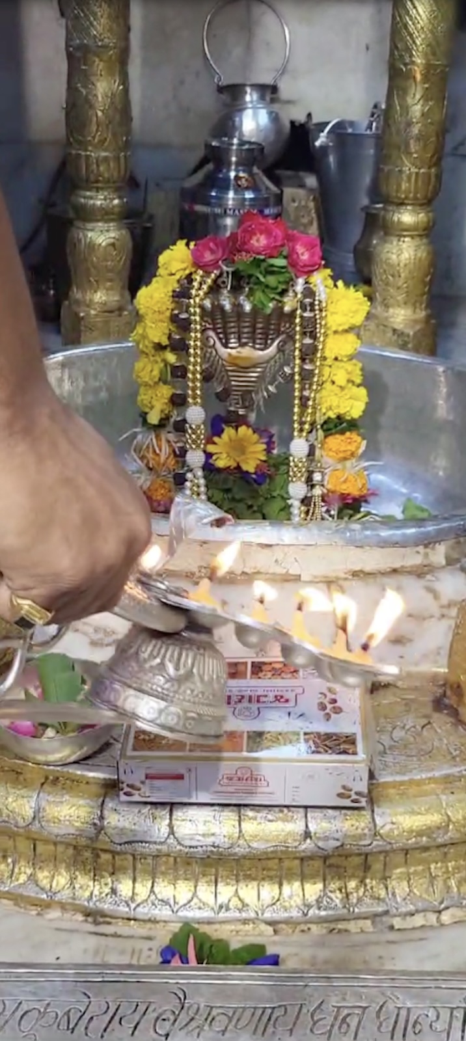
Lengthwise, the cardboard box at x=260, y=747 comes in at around 0.2 metres.
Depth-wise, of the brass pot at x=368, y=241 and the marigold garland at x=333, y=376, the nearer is the marigold garland.
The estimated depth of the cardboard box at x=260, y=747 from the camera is 1.4 metres.
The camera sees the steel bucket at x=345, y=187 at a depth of 2.5 metres.
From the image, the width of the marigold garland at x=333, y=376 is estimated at 0.2 metres.
